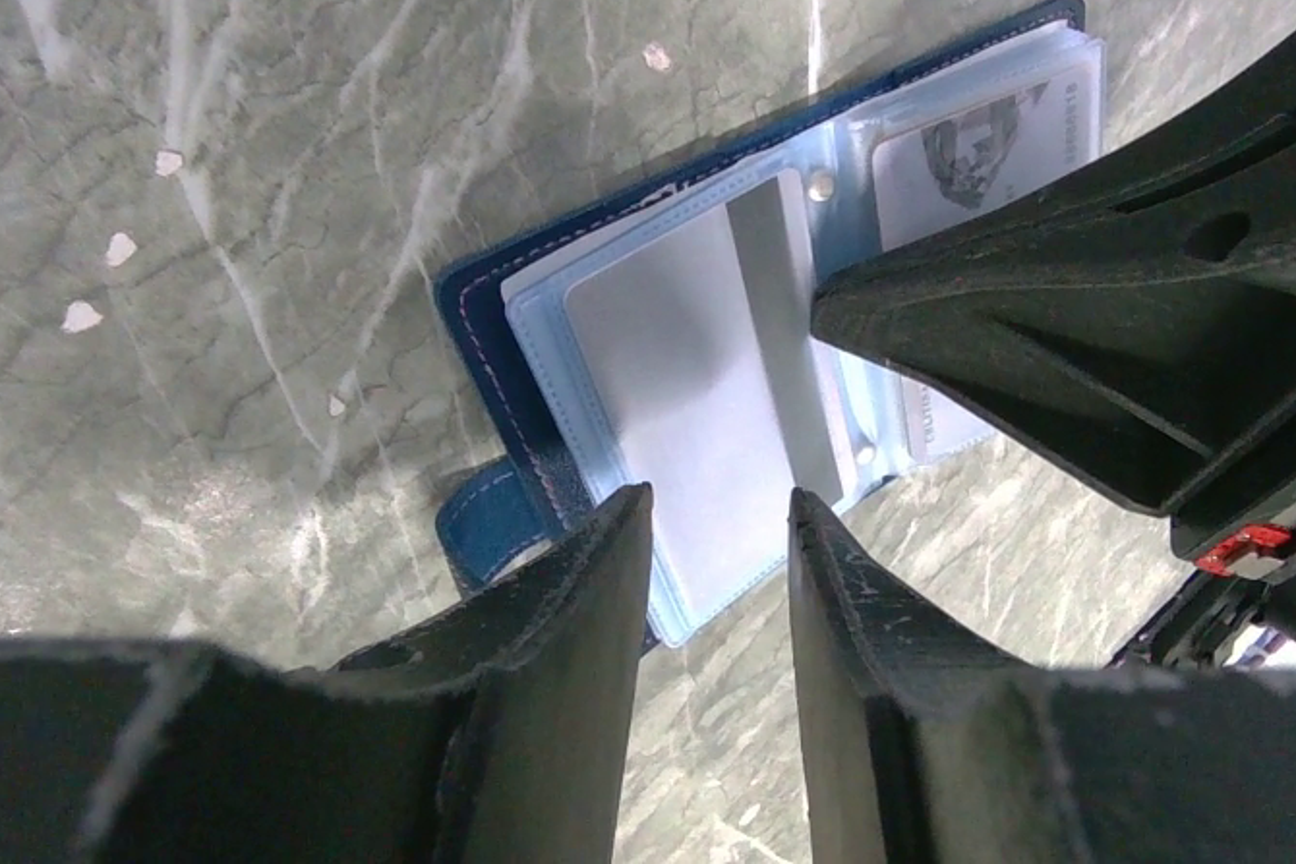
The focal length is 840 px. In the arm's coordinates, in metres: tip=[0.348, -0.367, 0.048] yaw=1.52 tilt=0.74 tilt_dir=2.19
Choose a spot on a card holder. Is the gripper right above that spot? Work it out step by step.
Card holder: pixel (654, 375)
Spot straight below the gripper: (658, 454)
Error right in the image: about 0.000 m
Error up in the image: about 0.016 m
Image right, in the arm's axes = (cos(yaw), sin(yaw)) = (cos(1.52), sin(1.52)) = (0.051, 0.999)
Image up, in the arm's axes = (-sin(yaw), cos(yaw)) = (-0.999, 0.051)
Move = error right * image right + error up * image up = 0.000 * (0.051, 0.999) + 0.016 * (-0.999, 0.051) = (-0.016, 0.001) m
Goal = tip + move = (0.348, -0.367) + (-0.016, 0.001) = (0.332, -0.366) m
Length of the move = sqrt((-0.016)^2 + 0.001^2) = 0.016 m
Lined up (within 0.02 m)? 0.016 < 0.02, so yes
